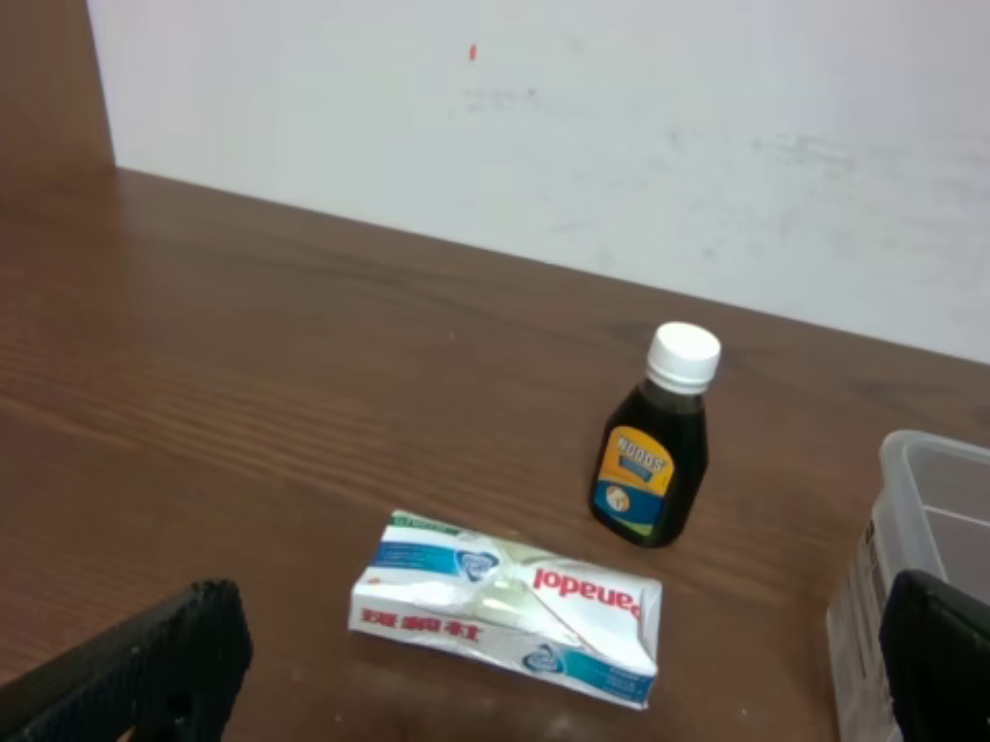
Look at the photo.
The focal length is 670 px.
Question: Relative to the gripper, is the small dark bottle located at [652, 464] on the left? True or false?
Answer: false

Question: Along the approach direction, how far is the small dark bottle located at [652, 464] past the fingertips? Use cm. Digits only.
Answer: 19.3

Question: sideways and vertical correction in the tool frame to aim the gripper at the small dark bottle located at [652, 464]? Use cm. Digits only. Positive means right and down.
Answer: 4.8, 10.5

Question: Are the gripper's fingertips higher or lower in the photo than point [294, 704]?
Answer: higher

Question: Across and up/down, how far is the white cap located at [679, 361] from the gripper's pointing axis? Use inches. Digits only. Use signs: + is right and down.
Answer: 2.2, 2.0

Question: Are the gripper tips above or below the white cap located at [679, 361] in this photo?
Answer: below

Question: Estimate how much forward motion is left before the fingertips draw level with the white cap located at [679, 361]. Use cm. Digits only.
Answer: 19.2

